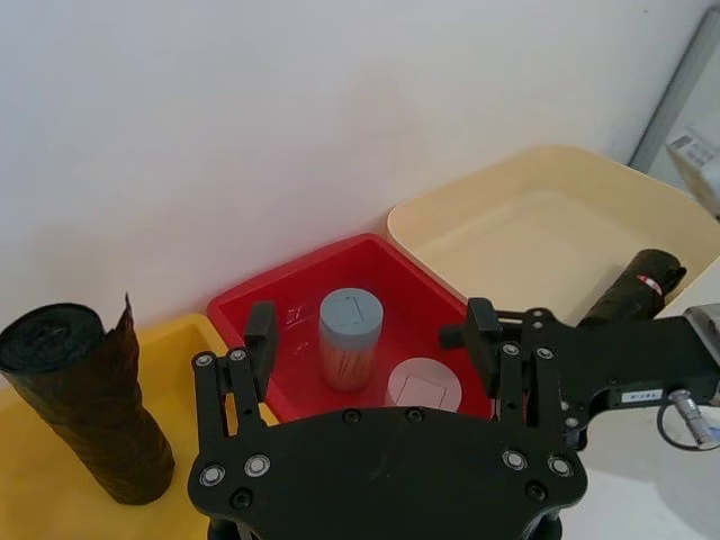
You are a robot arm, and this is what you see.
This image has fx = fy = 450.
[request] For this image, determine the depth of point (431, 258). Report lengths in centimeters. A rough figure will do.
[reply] Point (431, 258) lies at roughly 52 cm from the camera.
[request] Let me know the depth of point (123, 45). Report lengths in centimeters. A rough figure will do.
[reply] The distance from the camera to point (123, 45) is 24 cm.
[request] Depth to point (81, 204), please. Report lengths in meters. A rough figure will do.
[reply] Along the camera's viewing axis, point (81, 204) is 0.27 m out.
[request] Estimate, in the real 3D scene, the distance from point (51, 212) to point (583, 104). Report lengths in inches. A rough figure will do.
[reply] A string stretched from point (51, 212) to point (583, 104) would measure 24 in.
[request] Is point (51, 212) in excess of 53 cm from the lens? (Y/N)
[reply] N.
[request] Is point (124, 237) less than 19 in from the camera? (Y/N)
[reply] Y.
